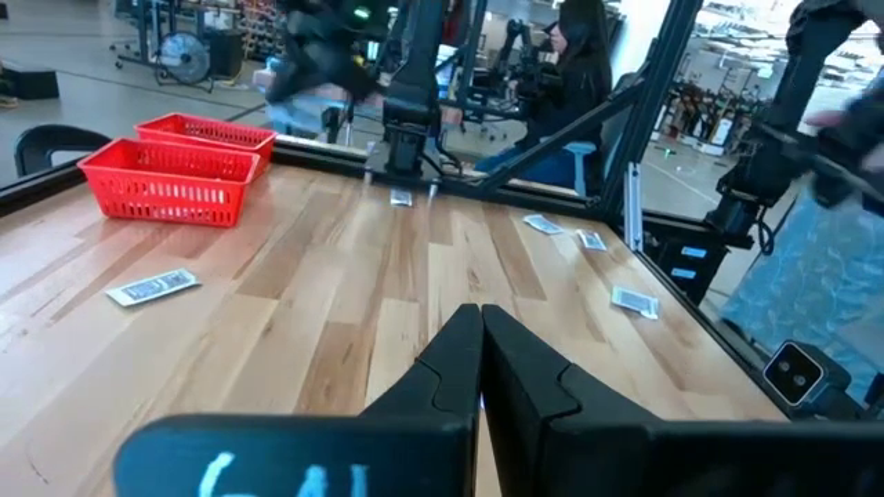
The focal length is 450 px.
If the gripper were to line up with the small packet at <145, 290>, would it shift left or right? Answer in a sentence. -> With the gripper as reference, the small packet at <145, 290> sits to the left.
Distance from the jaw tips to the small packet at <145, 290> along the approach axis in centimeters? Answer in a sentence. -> The axial distance from the jaws to the small packet at <145, 290> is 23.8 cm.
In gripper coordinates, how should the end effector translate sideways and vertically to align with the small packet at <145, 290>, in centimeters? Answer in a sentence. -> To center the small packet at <145, 290> on the tool axis, the gripper moves 26.0 cm to the left and 10.0 cm down.
